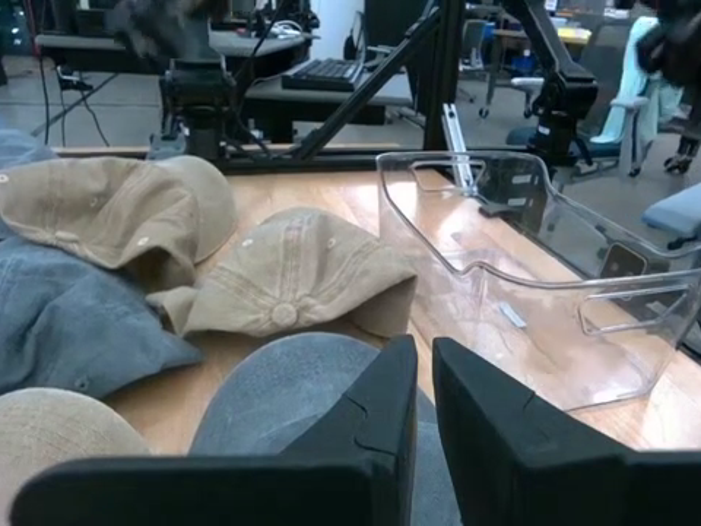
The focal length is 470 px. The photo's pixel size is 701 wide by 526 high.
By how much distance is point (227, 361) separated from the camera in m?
0.349

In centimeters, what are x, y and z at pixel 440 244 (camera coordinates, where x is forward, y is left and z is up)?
(53.4, -10.3, 2.1)

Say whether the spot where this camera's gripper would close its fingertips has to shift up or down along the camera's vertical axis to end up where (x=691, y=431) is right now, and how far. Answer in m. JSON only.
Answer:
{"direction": "down", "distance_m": 0.093}

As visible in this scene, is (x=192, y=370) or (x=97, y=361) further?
(x=192, y=370)

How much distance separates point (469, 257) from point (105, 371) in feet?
1.186

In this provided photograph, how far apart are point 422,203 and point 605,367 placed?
1.242 feet

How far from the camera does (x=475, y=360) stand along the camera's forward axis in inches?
3.50

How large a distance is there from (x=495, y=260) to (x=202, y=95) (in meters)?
0.450

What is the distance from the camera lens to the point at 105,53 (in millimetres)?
1051

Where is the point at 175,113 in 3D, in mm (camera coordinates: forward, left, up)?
(680, 245, 211)

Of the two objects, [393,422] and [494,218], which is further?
[494,218]

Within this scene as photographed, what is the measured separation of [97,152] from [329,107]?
476 mm

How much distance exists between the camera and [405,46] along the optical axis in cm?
70.7

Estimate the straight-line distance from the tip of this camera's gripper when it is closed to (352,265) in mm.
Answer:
235

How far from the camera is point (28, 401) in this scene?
0.754ft

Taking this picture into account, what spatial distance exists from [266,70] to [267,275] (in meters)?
0.957

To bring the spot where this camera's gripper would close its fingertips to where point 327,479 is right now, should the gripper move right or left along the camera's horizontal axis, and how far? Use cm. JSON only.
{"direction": "left", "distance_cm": 1.8}

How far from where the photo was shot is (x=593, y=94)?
80.2 cm

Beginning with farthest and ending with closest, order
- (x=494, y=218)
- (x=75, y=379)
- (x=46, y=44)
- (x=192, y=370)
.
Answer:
(x=46, y=44), (x=494, y=218), (x=192, y=370), (x=75, y=379)

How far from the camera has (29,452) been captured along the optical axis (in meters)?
0.206

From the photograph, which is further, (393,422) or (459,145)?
(459,145)

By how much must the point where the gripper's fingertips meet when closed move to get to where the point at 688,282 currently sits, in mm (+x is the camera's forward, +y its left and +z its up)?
(164, -188, 8)

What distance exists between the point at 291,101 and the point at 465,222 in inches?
23.53

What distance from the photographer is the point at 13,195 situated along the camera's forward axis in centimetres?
39.2

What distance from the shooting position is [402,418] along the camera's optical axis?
67mm

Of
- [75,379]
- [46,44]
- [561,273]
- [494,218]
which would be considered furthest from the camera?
[46,44]

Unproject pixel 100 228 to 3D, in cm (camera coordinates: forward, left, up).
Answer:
(40.9, 21.1, 2.9)
